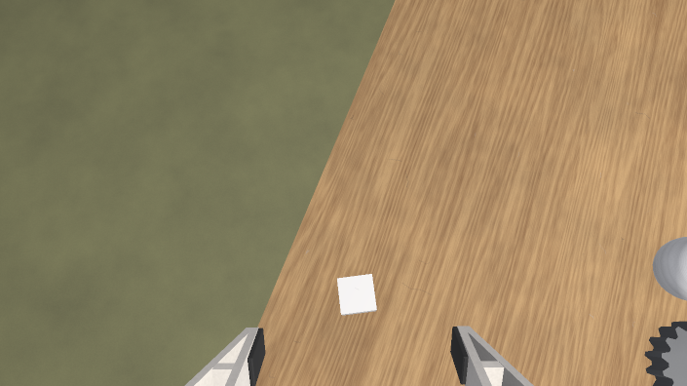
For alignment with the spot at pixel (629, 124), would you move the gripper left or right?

right

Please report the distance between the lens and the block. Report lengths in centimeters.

25.9 cm

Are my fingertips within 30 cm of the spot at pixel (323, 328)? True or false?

true

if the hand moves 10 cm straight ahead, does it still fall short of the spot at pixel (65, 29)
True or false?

true

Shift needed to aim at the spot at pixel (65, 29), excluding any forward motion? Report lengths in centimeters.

left 24.2 cm, up 11.1 cm

